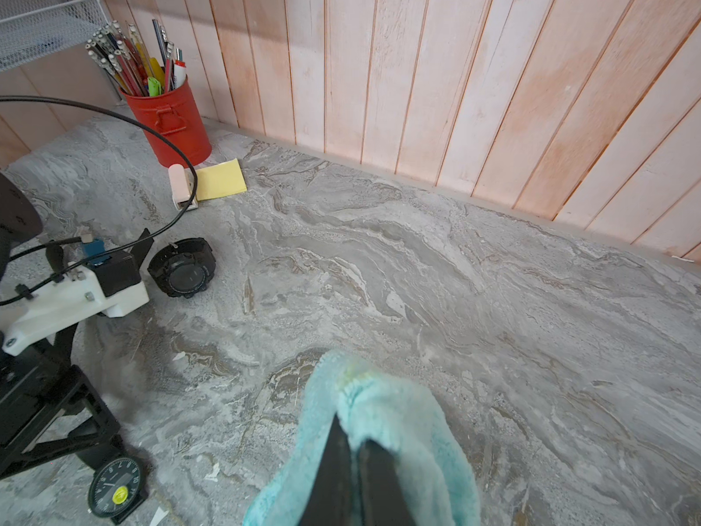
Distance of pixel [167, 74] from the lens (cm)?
Looks like 43.3 cm.
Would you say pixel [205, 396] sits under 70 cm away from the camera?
yes
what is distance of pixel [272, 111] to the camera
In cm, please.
Somewhere near 57.2 cm.
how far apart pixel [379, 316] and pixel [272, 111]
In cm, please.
My estimate is 43.8 cm.
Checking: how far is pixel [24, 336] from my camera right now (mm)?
Looks like 198 mm.
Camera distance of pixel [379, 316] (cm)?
36.3 cm, roughly.
